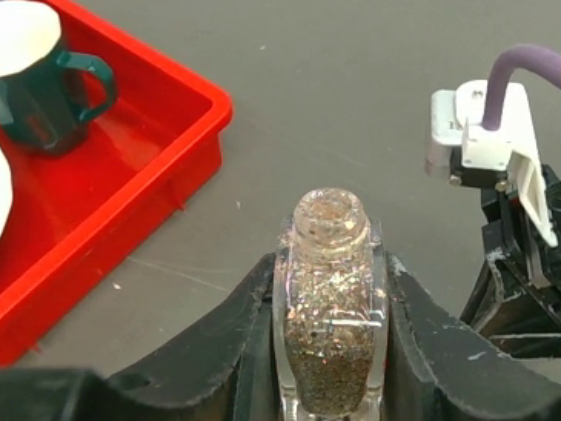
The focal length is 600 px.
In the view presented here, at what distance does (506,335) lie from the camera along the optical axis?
331 mm

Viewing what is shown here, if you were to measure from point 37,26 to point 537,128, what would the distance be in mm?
424

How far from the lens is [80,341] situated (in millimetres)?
447

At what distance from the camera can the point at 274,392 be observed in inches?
4.30

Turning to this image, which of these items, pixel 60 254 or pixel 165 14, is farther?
pixel 165 14

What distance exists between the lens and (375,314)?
104mm

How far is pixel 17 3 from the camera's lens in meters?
0.477

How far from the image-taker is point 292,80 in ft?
1.887

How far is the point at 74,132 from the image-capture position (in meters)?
0.520

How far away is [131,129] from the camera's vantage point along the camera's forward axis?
1.807 feet

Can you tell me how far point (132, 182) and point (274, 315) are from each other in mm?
335

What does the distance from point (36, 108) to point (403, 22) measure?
363 mm

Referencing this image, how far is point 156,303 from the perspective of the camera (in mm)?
459

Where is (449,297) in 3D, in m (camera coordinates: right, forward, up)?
(0.127, 0.442, -0.065)

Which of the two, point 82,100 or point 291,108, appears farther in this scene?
point 291,108

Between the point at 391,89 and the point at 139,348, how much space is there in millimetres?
319

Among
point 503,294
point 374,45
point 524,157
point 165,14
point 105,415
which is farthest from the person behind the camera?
point 165,14

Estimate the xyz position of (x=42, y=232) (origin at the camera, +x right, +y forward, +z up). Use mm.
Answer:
(-191, 499, -17)

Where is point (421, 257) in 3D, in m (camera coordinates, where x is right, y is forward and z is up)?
(0.110, 0.462, -0.036)

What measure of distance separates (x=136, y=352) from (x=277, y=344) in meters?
0.355

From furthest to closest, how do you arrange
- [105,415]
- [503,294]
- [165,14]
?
1. [165,14]
2. [503,294]
3. [105,415]

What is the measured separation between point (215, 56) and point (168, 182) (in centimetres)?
19.9

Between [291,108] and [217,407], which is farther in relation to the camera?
[291,108]
